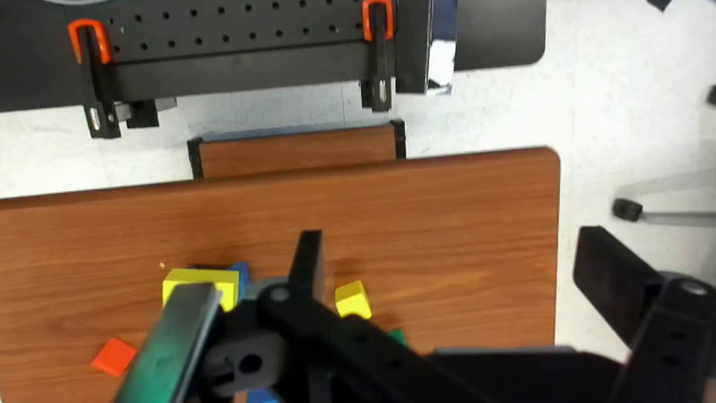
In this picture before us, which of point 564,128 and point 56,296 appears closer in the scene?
point 56,296

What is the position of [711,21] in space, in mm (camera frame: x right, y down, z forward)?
(970, -495, 1244)

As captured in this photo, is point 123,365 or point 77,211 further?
point 123,365

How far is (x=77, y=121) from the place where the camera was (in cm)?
119.9

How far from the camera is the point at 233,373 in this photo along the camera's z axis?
0.372ft

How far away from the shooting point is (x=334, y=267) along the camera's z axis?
1.574 ft

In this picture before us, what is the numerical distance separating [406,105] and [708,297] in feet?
3.930

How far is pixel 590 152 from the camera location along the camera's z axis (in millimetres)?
1345

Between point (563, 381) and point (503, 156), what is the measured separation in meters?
0.394

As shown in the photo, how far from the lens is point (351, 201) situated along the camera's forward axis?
45.9 cm

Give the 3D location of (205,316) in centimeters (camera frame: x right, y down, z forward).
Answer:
(-3.4, 2.5, 10.5)

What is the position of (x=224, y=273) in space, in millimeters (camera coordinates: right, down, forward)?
(-120, 65, 426)

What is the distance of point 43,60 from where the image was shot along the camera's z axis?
1.470 feet

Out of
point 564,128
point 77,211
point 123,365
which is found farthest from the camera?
point 564,128

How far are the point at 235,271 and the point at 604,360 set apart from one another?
1.234ft

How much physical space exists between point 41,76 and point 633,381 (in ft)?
1.745

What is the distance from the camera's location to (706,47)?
1265 mm

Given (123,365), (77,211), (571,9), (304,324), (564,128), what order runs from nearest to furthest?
(304,324) < (77,211) < (123,365) < (571,9) < (564,128)

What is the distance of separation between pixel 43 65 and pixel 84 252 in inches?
7.15

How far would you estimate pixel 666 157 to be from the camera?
136.9 centimetres

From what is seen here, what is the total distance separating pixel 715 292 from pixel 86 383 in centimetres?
55.3

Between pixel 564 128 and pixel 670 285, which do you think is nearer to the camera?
pixel 670 285

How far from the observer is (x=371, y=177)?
0.453m
